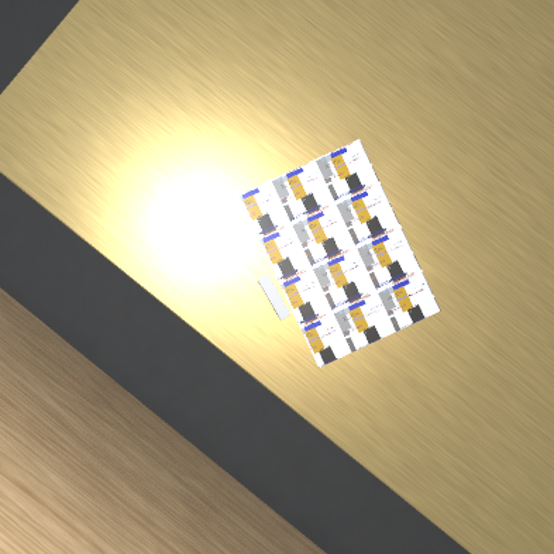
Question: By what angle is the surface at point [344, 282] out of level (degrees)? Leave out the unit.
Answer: 0

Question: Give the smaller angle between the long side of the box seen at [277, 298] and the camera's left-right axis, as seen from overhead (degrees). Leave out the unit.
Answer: 60

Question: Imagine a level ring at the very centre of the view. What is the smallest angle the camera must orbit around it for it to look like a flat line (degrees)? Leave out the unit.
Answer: 87

